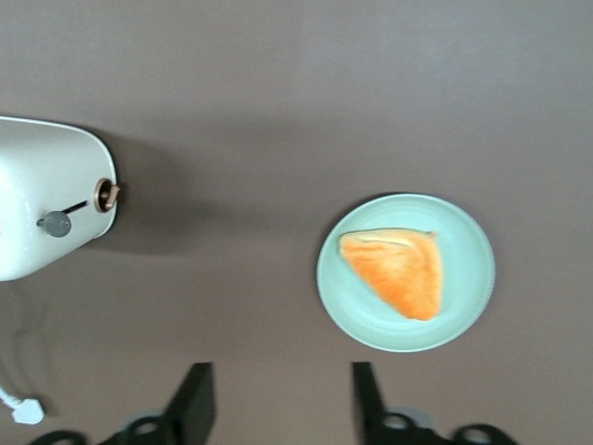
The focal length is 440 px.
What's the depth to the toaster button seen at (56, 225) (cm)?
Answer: 40.0 centimetres
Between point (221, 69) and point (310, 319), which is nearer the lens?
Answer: point (221, 69)
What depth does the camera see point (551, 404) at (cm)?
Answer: 56.0 centimetres
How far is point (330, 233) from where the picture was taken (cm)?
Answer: 51.4 centimetres
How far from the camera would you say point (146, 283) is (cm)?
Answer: 57.5 centimetres
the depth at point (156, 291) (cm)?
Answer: 57.7 centimetres
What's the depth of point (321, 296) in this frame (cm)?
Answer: 53.7 centimetres
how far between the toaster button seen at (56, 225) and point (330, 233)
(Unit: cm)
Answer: 27.8 centimetres
